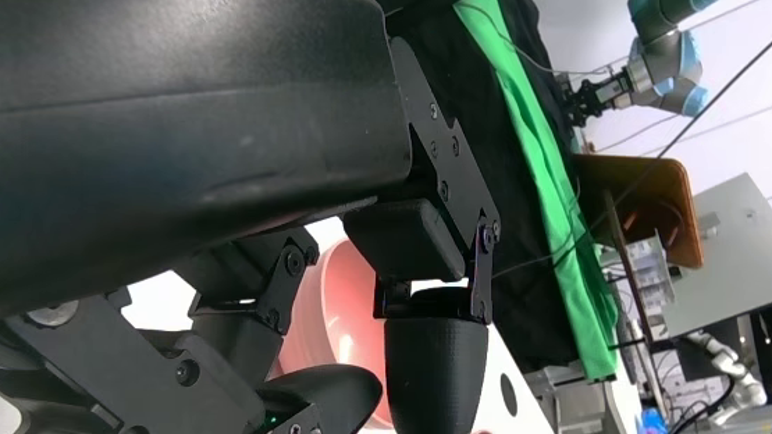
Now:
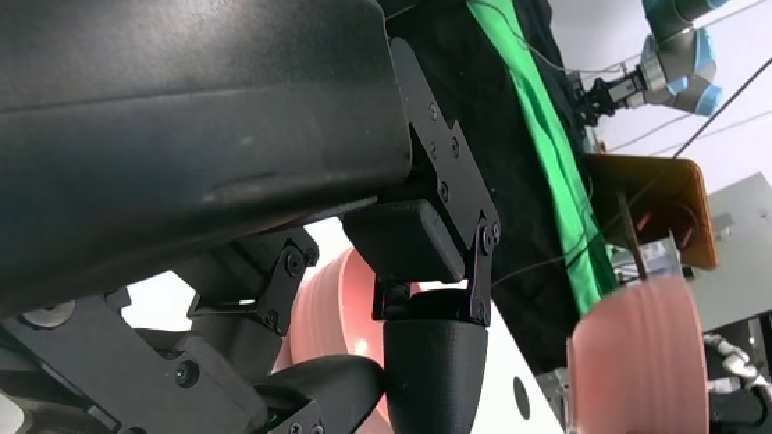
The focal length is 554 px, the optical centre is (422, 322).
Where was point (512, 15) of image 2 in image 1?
[499, 18]
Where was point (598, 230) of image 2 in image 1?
[586, 229]
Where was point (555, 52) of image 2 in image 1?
[543, 53]
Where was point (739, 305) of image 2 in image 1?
[724, 303]
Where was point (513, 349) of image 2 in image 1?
[502, 347]
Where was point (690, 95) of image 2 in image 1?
[676, 96]
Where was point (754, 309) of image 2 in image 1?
[740, 307]
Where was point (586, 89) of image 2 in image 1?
[574, 90]
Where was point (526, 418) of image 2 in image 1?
[513, 414]
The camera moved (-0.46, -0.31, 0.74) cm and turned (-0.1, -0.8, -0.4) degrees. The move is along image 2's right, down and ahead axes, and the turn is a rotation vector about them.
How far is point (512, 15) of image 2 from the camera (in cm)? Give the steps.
Match in image 1: (499, 18)
Lens distortion: small
With the camera's turn undone = (499, 18) rotated by (0.1, 0.8, 0.4) degrees = (509, 17)
Shift in x = 509 - 512 = -3 px, too small to triangulate
Depth by eye ≈ 74.3 cm
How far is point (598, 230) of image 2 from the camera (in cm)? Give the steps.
Match in image 1: (586, 229)
Lens distortion: small
With the camera's turn undone = (586, 229) rotated by (0.1, 0.8, 0.4) degrees = (595, 229)
Shift in x = 595 - 598 = -3 px, too small to triangulate
Depth by eye ≈ 110.7 cm
